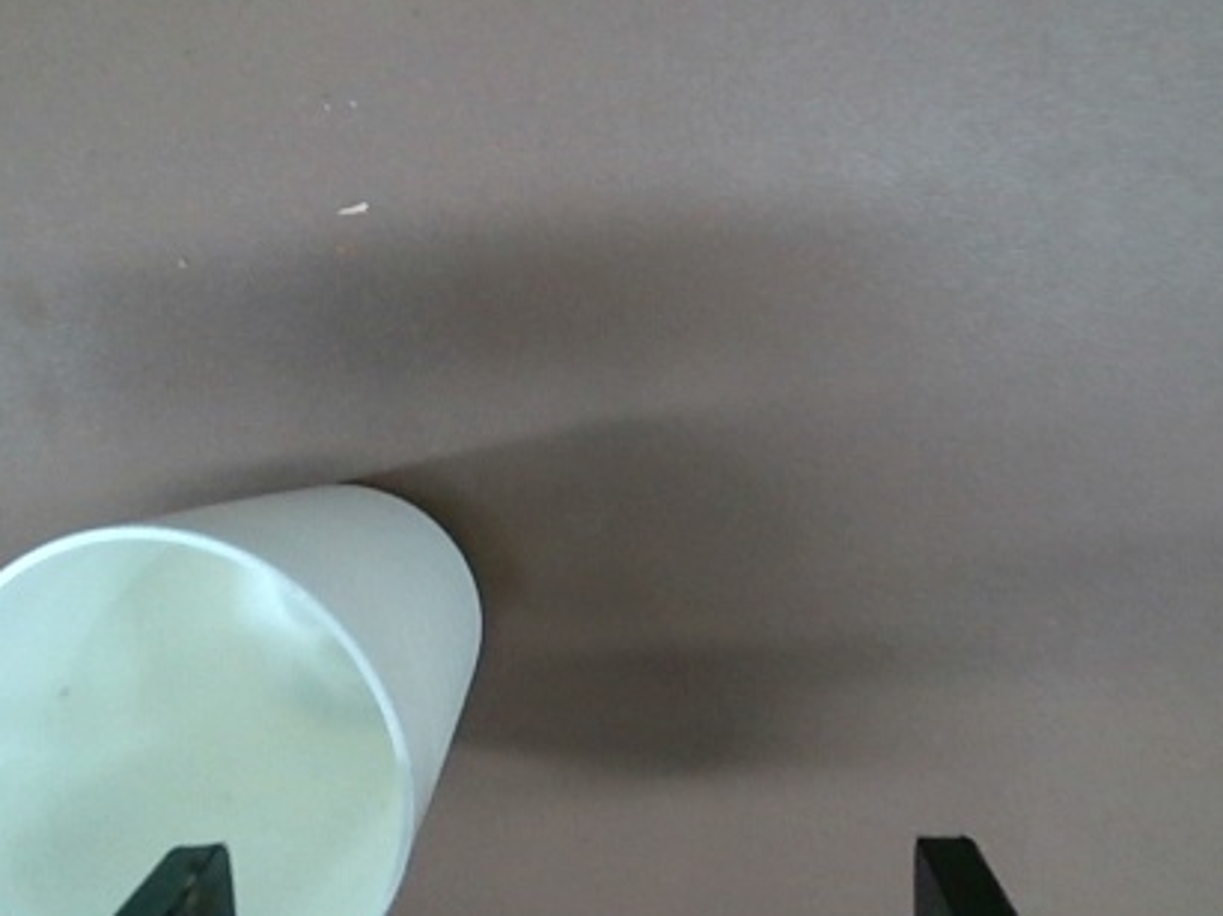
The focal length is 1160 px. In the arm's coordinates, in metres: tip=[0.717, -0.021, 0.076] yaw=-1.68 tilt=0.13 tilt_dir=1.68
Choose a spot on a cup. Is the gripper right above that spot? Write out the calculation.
Cup: pixel (242, 673)
Going straight down, the gripper lands at: (642, 669)
Error right in the picture ≈ -0.084 m
Error up in the picture ≈ 0.000 m
Picture right, in the arm's axes = (cos(yaw), sin(yaw)) = (cos(-1.68), sin(-1.68)) = (-0.109, -0.994)
Picture up, in the arm's axes = (-sin(yaw), cos(yaw)) = (0.994, -0.109)
Move = error right * picture right + error up * picture up = -0.084 * (-0.109, -0.994) + 0.000 * (0.994, -0.109) = (0.009, 0.083) m
Target = tip + move = (0.717, -0.021) + (0.009, 0.083) = (0.726, 0.062) m
Distance to move = sqrt(0.009^2 + 0.083^2) = 0.083 m
Lined up (within 0.02 m)? 0.083 >= 0.02, so no
